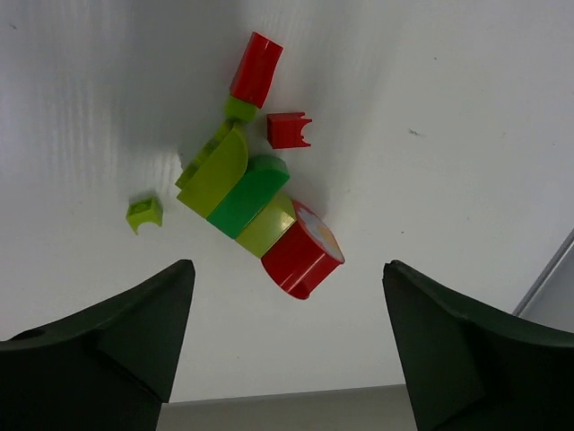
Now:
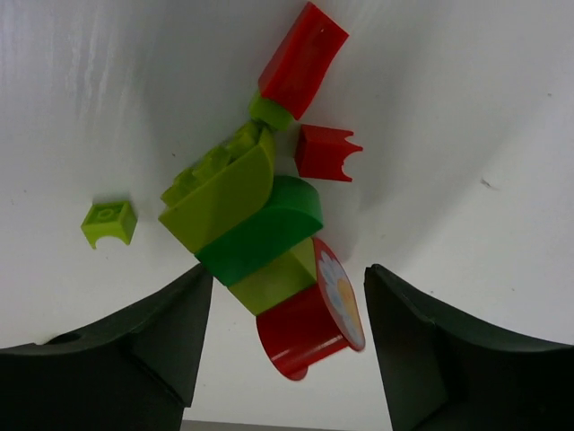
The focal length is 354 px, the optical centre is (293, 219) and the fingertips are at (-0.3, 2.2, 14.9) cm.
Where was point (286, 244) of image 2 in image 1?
[267, 197]
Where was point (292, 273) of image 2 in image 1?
[278, 218]
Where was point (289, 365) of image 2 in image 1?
[294, 287]
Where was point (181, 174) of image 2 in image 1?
[187, 164]
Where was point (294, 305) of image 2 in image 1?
[286, 242]
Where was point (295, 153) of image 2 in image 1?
[267, 135]
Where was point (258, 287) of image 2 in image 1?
[257, 235]
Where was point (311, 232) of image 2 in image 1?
[282, 183]
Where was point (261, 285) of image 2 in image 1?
[258, 233]
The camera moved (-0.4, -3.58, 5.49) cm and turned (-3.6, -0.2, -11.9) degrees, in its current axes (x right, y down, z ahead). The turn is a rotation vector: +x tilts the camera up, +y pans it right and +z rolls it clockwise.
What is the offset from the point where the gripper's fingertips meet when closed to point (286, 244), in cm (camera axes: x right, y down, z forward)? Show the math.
Same point in image 1: (267, 197)
Lens distortion: small
Without the rotation = (267, 197) rotated by (3.6, 0.2, 11.9) degrees = (276, 170)
Disparity in y = 170 − 244 = -74 px
Pixels from centre = 170 − 219 = -49 px
Depth = (focal length × move down − pixels from centre × move ahead) ÷ disparity = (354 × (-3.58) − (-49) × 5.49) ÷ (-74) = (-1267.32 − (-269.01)) ÷ (-74) = -998.31 ÷ (-74) = 13.5 cm
Right of the camera = (x − centre x) × depth ÷ focal length = (286 − 293) × 13.5 ÷ 354 = -0.3 cm
Down from the camera = (y − centre y) × depth ÷ focal length = (244 − 219) × 13.5 ÷ 354 = 1.0 cm
Offset = (right, down, depth) − fingertips = (-0.3, 1.0, 13.5) − (-0.3, 2.2, 14.9) = (0.0, -1.2, -1.4) cm
Would closing now pinch that exact spot? no
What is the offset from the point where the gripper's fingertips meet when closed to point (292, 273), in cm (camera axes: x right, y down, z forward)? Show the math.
Same point in image 1: (278, 218)
Lens distortion: small
Without the rotation = (278, 218) rotated by (3.6, 0.2, 11.9) degrees = (282, 193)
Disparity in y = 193 − 273 = -80 px
Pixels from centre = 193 − 219 = -26 px
Depth = (focal length × move down − pixels from centre × move ahead) ÷ disparity = (354 × (-3.58) − (-26) × 5.49) ÷ (-80) = (-1267.32 − (-142.74)) ÷ (-80) = -1124.58 ÷ (-80) = 14.1 cm
Right of the camera = (x − centre x) × depth ÷ focal length = (292 − 293) × 14.1 ÷ 354 = 0.0 cm
Down from the camera = (y − centre y) × depth ÷ focal length = (273 − 219) × 14.1 ÷ 354 = 2.2 cm
Offset = (right, down, depth) − fingertips = (0.0, 2.2, 14.1) − (-0.3, 2.2, 14.9) = (0.3, 0.0, -0.8) cm
Would closing now pinch that exact spot? yes
